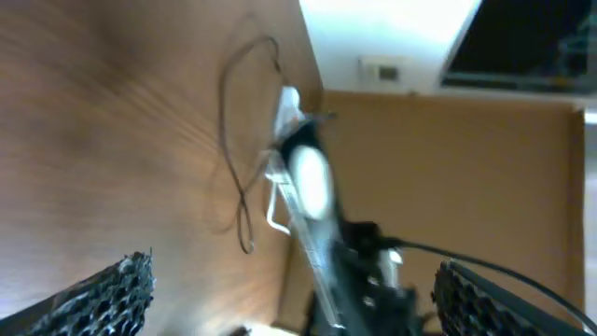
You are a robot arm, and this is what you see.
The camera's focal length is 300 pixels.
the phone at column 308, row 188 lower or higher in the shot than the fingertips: higher
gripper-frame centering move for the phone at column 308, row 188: right 1 centimeter / down 4 centimeters
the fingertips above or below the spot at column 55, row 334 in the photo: above
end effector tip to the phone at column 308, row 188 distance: 14 centimeters
